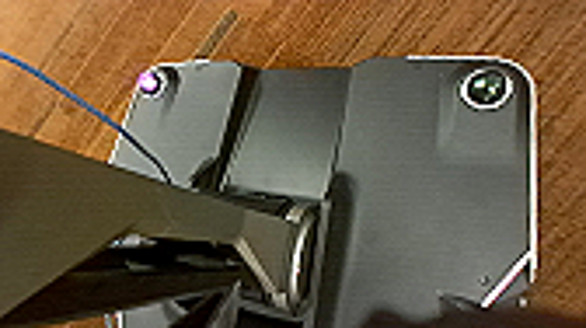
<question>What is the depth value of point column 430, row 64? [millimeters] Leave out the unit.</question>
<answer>416</answer>
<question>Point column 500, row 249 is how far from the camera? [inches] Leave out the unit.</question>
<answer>14</answer>
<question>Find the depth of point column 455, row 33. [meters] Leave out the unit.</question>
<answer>0.67</answer>
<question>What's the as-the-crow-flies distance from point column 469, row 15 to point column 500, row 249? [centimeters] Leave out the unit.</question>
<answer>53</answer>
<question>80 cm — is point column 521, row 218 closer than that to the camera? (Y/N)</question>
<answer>Y</answer>
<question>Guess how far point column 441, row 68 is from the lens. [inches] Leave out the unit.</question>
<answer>16</answer>
